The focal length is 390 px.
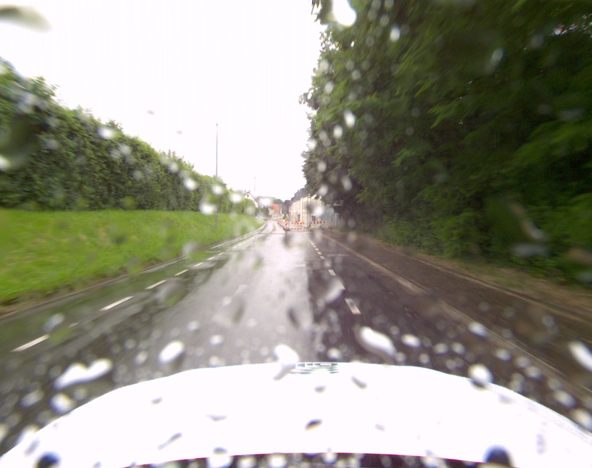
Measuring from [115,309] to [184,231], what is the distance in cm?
1432

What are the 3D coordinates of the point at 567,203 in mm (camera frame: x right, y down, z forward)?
(4883, -549, 7002)

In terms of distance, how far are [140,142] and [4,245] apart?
12.4 metres

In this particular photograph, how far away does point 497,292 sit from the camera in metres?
7.05

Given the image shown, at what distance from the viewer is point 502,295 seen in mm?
6815

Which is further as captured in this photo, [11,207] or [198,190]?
[198,190]

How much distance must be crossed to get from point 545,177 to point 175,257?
12.4 metres

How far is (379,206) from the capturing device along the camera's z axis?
2146cm

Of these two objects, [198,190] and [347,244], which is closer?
[347,244]

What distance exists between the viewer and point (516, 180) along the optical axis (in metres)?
7.53

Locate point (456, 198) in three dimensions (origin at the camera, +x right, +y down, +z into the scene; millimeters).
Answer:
(4717, -1055, 11448)

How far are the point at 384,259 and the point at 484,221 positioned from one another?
124 inches

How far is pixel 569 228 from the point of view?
6.18 m

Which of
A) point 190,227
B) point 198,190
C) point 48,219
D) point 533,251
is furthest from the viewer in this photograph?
point 198,190

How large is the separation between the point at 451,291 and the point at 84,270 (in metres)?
7.92

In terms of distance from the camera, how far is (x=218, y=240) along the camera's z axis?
24.2 metres

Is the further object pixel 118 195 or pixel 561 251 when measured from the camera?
pixel 118 195

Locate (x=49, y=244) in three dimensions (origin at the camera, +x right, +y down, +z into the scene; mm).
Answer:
(-5972, 227, 9621)

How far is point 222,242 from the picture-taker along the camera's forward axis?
25.0 meters

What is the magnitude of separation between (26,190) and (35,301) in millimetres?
6371

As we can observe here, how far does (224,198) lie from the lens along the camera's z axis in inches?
2010

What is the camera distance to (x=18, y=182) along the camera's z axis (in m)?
11.5

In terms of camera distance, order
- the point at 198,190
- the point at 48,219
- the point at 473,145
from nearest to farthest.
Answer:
the point at 473,145, the point at 48,219, the point at 198,190
